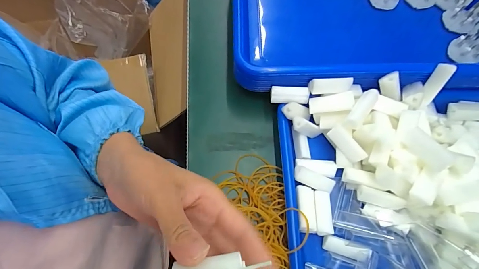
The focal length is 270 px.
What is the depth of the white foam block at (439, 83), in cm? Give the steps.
Opposite edges: (451, 64), (417, 109)
True span ~ 6.5 cm
Span in pixels = sqrt((451 - 417)**2 + (109 - 64)**2) = 56 px
Depth = focal length * true span / span in pixels = 270 * 6.5 / 56 = 31.3 cm
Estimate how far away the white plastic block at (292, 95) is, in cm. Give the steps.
Opposite edges: (270, 94), (309, 95)
True span ~ 4.8 cm
Span in pixels = sqrt((309 - 270)**2 + (95 - 94)**2) = 39 px
Depth = focal length * true span / span in pixels = 270 * 4.8 / 39 = 33.2 cm
